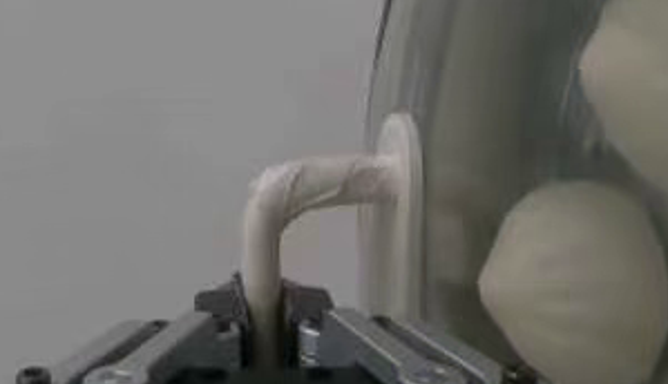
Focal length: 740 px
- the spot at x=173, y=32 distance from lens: 521 millimeters
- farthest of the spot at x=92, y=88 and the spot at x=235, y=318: The spot at x=92, y=88
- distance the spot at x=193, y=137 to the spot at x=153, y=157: 33 millimeters
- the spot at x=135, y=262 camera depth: 530 millimeters
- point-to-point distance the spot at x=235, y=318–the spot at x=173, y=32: 356 millimeters
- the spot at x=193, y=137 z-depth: 531 millimeters
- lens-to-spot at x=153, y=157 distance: 526 millimeters
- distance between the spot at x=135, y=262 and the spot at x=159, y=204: 46 millimeters
